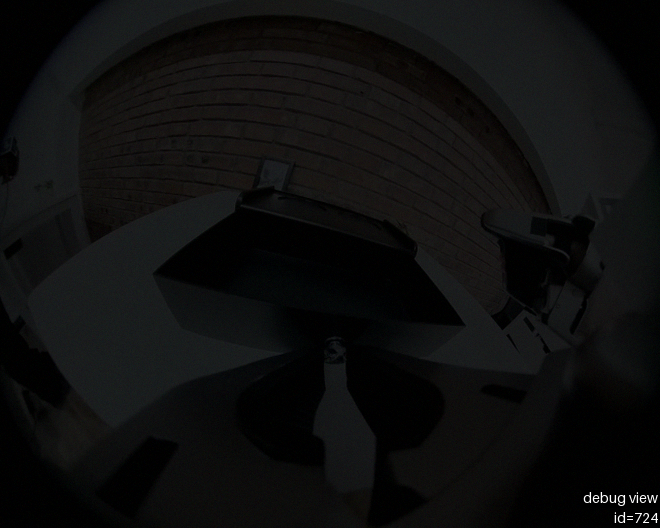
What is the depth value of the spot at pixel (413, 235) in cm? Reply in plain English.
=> It's about 59.2cm away.
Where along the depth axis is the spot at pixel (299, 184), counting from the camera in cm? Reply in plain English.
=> It's roughly 47.8cm from the lens.
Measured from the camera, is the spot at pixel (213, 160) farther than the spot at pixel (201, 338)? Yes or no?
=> yes
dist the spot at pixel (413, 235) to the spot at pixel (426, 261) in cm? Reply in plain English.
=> Around 17.6cm.
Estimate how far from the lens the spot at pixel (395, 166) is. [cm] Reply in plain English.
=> Depth: 45.8cm.
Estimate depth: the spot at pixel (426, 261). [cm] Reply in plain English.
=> Approximately 45.7cm.
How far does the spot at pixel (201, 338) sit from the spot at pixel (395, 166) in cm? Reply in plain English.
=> approx 62.7cm
